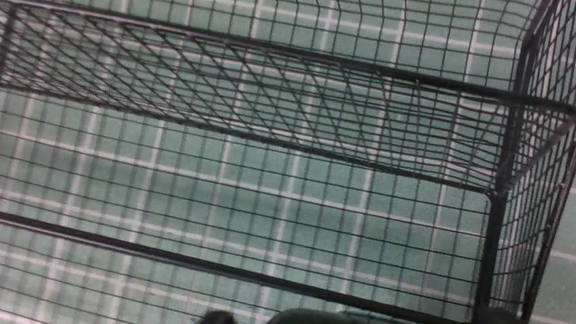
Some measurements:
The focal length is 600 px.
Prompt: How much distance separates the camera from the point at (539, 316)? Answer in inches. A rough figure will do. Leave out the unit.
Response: 14

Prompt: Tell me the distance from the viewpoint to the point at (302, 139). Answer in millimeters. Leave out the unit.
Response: 416

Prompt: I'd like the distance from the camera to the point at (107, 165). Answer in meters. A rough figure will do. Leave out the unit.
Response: 0.44

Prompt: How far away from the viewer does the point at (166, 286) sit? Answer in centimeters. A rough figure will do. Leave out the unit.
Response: 41

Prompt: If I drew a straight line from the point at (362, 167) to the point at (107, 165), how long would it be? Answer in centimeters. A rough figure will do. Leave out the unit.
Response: 18

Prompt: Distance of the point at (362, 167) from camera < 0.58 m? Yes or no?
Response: Yes.

